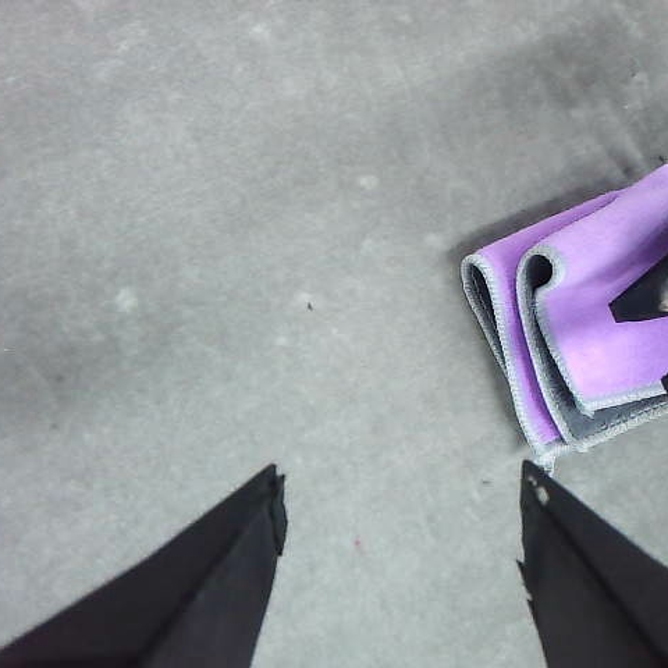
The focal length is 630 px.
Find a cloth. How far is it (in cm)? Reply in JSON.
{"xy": [585, 372], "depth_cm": 32.2}
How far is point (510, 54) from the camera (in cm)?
35.1
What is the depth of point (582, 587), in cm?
9.0
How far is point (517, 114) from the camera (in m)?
0.35
